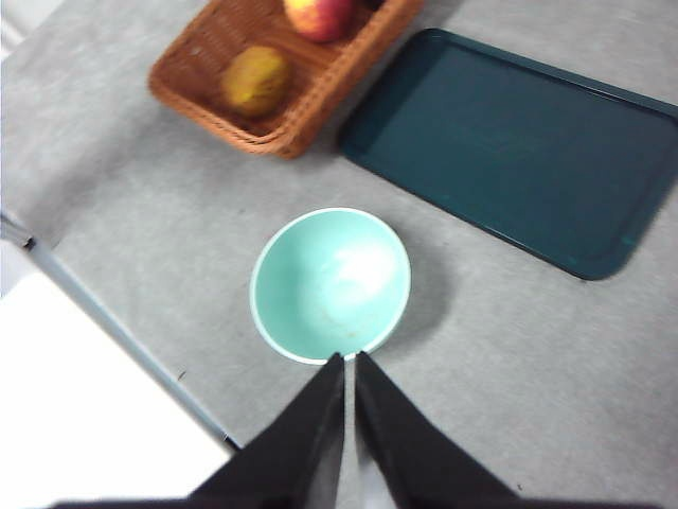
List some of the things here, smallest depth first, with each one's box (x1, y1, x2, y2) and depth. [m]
1. dark green tray: [340, 29, 678, 279]; 0.386 m
2. mint green bowl: [250, 208, 411, 364]; 0.405 m
3. yellow fruit: [220, 46, 292, 118]; 0.454 m
4. brown wicker basket: [149, 0, 423, 158]; 0.502 m

